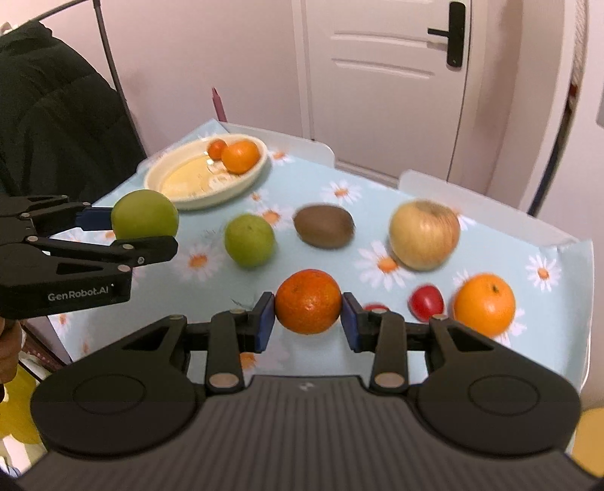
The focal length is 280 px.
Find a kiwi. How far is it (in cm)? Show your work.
Position in the image: (323, 226)
Edges: (294, 226), (354, 226)
Apparent size = 354 - 294 = 60 px
True size ~ 6.3 cm
Depth = focal length * true size / apparent size = 280 * 6.3 / 60 = 29.4 cm
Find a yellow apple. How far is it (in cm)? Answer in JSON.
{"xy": [424, 235], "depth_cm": 23.3}
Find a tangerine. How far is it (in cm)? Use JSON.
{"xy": [308, 301], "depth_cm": 12.7}
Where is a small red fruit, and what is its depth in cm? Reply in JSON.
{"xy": [426, 301], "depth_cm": 21.7}
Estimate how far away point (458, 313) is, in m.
0.203
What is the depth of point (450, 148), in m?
1.057
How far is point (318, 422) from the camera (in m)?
0.044
